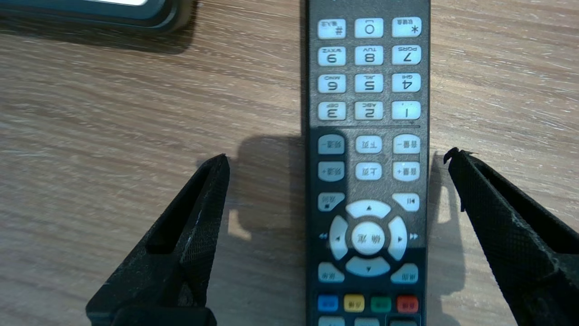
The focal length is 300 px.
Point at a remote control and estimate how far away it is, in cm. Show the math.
Location: (368, 34)
Endpoints: (306, 163), (428, 163)
Size in pixels = 428 − 306 = 122 px
Physical size ≈ 4.6 cm
Distance = focal length × physical size ÷ size in pixels = 300 × 4.6 ÷ 122 = 11.3 cm
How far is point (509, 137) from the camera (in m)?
0.130
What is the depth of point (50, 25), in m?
0.139
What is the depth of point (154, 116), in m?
0.138
